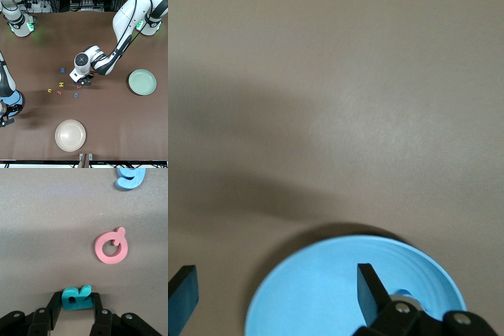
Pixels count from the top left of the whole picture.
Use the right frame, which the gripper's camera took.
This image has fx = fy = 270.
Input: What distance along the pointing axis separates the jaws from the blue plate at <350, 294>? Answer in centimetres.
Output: Still 8.2 cm.
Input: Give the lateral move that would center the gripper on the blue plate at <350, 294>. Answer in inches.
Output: Probably 2.5 in to the right.
